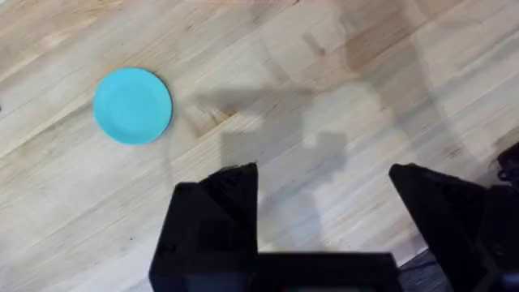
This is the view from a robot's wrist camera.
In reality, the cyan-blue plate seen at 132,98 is 4.6 in wide.
